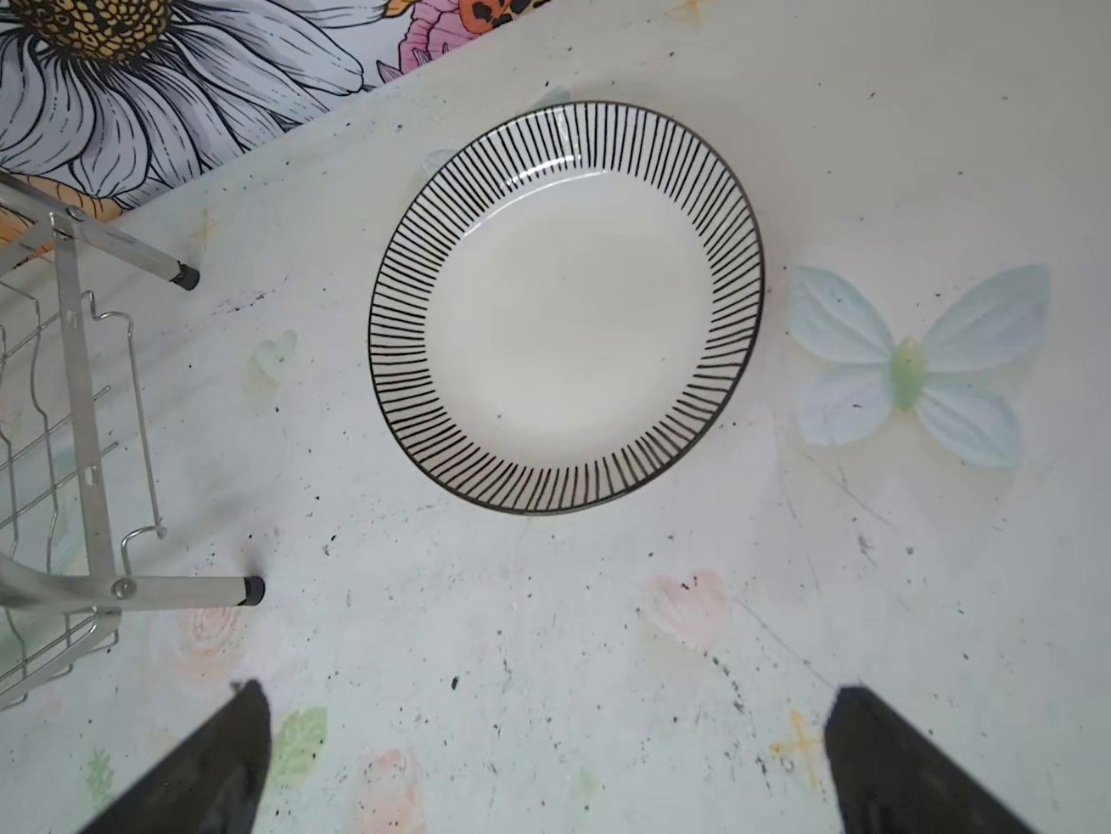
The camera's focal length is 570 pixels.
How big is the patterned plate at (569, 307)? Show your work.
True size ≈ 20.0 cm
Edge pixels: (439, 482), (691, 132)
Size in pixels = √((691 - 439)² + (482 - 132)²) = 431 px
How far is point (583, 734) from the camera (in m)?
0.26
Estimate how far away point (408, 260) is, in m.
0.32
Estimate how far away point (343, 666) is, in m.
0.31
